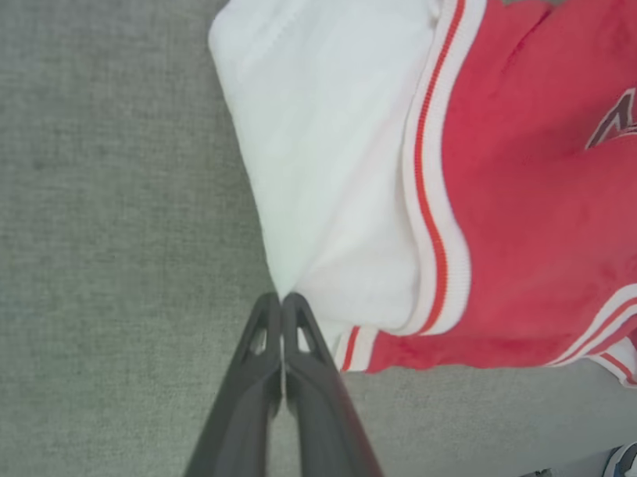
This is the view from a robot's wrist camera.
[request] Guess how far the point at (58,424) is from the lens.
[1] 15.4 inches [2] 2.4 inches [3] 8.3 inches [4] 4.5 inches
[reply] [4] 4.5 inches
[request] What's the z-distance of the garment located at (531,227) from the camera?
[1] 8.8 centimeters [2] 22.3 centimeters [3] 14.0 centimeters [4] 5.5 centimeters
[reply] [3] 14.0 centimeters
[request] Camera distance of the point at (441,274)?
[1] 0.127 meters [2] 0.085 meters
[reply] [1] 0.127 meters
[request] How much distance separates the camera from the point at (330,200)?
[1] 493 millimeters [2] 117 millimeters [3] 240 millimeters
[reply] [2] 117 millimeters
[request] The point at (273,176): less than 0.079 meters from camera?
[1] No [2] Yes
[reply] [1] No
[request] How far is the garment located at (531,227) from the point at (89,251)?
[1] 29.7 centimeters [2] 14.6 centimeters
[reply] [2] 14.6 centimeters
